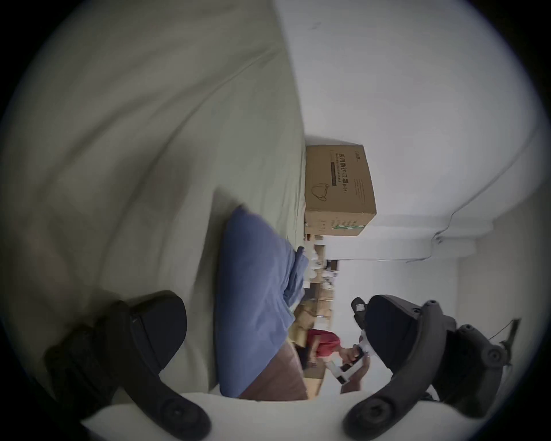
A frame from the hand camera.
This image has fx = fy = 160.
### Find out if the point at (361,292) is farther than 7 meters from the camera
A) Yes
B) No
B

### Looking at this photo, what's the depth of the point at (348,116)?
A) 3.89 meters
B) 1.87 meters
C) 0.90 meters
C

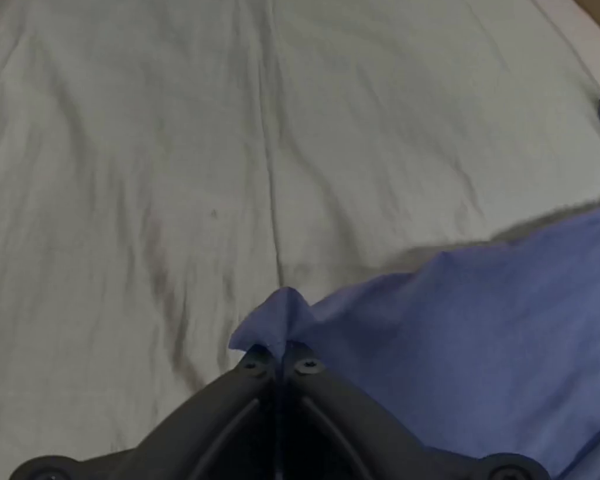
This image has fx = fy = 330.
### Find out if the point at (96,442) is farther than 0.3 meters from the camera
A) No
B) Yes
A

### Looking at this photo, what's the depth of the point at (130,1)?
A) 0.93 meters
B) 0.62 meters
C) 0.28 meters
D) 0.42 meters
C

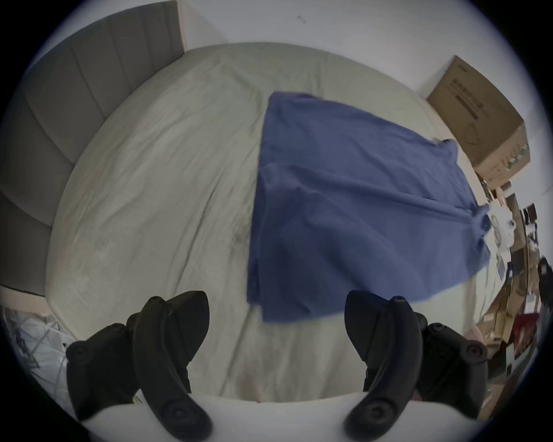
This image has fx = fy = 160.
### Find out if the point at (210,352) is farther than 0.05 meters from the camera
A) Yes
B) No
A

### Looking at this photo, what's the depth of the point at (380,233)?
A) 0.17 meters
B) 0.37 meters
A

